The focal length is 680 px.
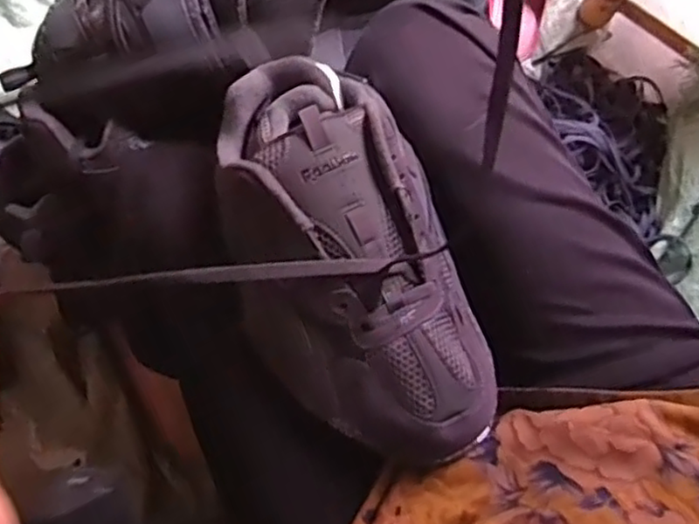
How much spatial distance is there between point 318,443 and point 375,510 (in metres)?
0.052

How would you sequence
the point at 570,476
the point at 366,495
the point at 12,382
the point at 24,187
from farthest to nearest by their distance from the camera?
1. the point at 12,382
2. the point at 24,187
3. the point at 366,495
4. the point at 570,476

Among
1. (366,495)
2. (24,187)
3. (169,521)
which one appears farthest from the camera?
(169,521)

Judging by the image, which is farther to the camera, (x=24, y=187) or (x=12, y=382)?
(x=12, y=382)

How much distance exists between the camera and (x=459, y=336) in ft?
1.317

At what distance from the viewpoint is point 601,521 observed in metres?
0.339

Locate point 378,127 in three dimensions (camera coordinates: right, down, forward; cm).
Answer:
(1.6, -7.5, 37.7)

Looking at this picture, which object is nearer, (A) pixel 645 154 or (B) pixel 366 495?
(B) pixel 366 495

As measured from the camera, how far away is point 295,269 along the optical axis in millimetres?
358

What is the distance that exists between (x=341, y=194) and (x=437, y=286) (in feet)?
0.259

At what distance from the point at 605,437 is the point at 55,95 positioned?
1.480 ft

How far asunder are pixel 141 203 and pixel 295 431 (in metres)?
0.179

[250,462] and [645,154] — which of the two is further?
[645,154]

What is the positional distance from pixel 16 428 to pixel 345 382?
0.632m

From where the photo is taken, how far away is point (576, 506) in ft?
1.144

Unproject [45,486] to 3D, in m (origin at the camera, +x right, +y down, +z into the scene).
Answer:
(-0.368, 0.272, 0.826)

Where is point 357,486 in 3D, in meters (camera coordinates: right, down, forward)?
(0.005, 0.136, 0.410)

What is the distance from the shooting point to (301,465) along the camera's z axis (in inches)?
16.47

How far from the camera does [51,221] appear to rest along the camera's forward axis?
1.883 ft

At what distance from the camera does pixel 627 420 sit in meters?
0.383

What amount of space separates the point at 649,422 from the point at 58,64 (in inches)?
18.79

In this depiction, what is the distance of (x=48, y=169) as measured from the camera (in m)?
0.553

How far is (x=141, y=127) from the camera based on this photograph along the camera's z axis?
1.666 feet
